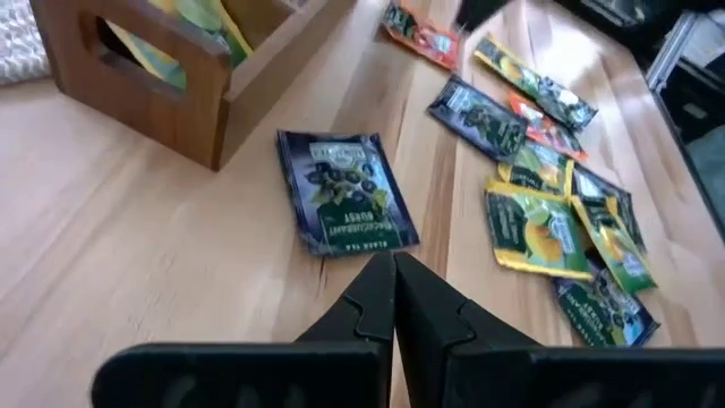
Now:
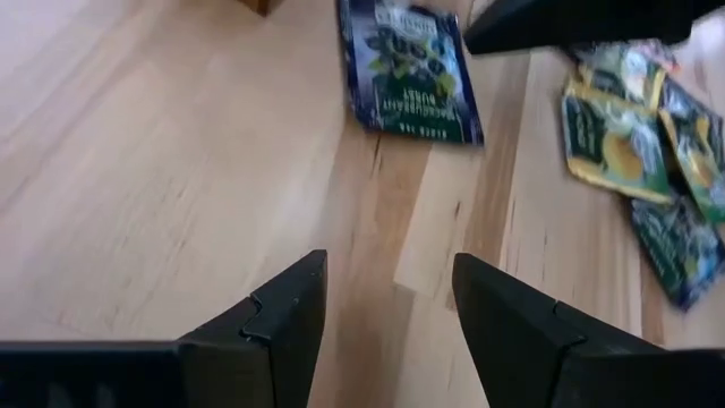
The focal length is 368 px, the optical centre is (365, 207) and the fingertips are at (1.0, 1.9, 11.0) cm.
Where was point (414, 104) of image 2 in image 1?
[355, 225]
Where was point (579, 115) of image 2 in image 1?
[501, 209]
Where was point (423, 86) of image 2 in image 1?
[360, 206]
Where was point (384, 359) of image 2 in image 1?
out of view
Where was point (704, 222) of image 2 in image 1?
[623, 291]
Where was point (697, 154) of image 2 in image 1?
[609, 230]
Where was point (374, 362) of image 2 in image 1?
out of view
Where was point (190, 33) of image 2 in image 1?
[155, 196]
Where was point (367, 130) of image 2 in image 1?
[315, 255]
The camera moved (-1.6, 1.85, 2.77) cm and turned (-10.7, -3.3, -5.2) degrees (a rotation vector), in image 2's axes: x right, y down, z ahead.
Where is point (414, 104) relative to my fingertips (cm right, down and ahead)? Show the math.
In image 1: (355, 225)
Lens distortion: small
Corrected for the turn = (355, 225) rotated by (10.7, 3.3, 5.2) degrees = (378, 156)
Parallax in y = 156 − 104 = 52 px
Pixels from centre = 156 − 207 = -51 px
Depth = (focal length × move down − pixels from centre × move ahead) ÷ parallax = (368 × 1.85 − (-51) × 2.77) ÷ 52 = (680.8 − (-141.27)) ÷ 52 = 822.07 ÷ 52 = 15.8 cm
Right of the camera = (x − centre x) × depth ÷ focal length = (414 − 365) × 15.8 ÷ 368 = 2.1 cm
Down from the camera = (y − centre y) × depth ÷ focal length = (104 − 207) × 15.8 ÷ 368 = -4.4 cm
From the fingertips = (right, down, depth) − fingertips = (2.1, -4.4, 15.8) − (1.0, 1.9, 11.0) = (1.1, -6.3, 4.8) cm
Would the fingertips close on that exact spot? no
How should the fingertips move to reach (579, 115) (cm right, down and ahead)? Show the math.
In image 1: (501, 209)
Lens distortion: small
Corrected for the turn = (501, 209) rotated by (10.7, 3.3, 5.2) degrees = (530, 153)
Parallax in x = 530 − 579 = -49 px
Pixels from centre = 530 − 365 = 165 px
Depth = (focal length × move right − pixels from centre × move ahead) ÷ parallax = (368 × (-1.6) − 165 × 2.77) ÷ (-49) = (-588.8 − 457.05) ÷ (-49) = -1045.85 ÷ (-49) = 21.3 cm
Right of the camera ≈ 12.5 cm
Down from the camera ≈ -5.4 cm
From the fingertips = (right, down, depth) − fingertips = (12.5, -5.4, 21.3) − (1.0, 1.9, 11.0) = (11.5, -7.3, 10.3) cm
Would the fingertips close on that exact spot? no
